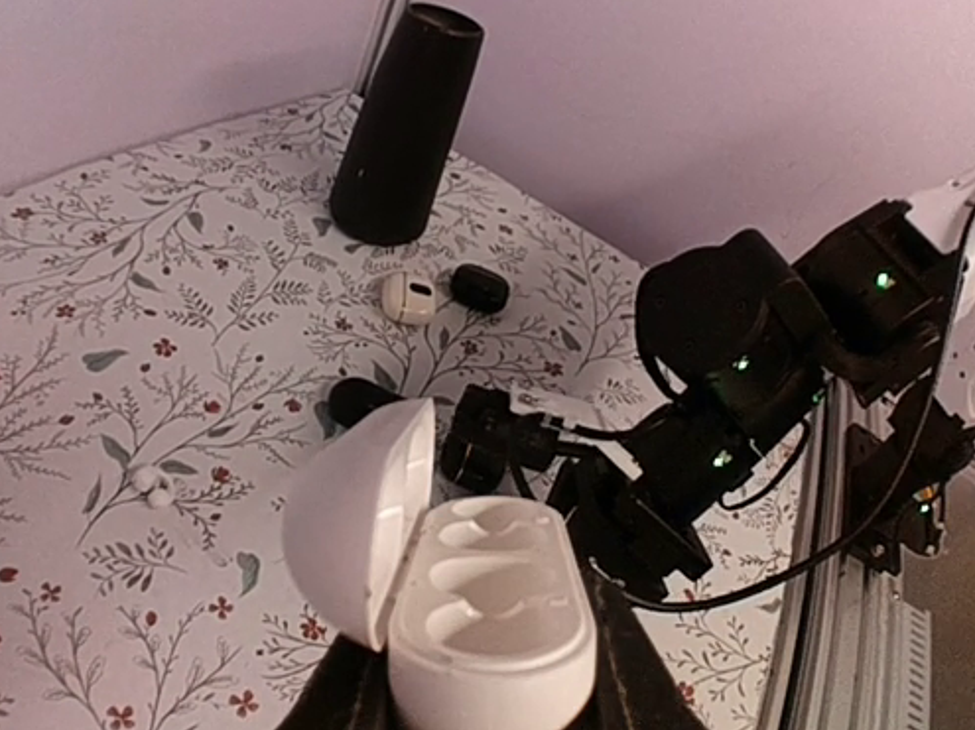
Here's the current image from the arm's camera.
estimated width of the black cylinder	8.2 centimeters
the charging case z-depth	7.4 centimeters
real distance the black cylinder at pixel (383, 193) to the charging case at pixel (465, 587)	53.0 centimeters
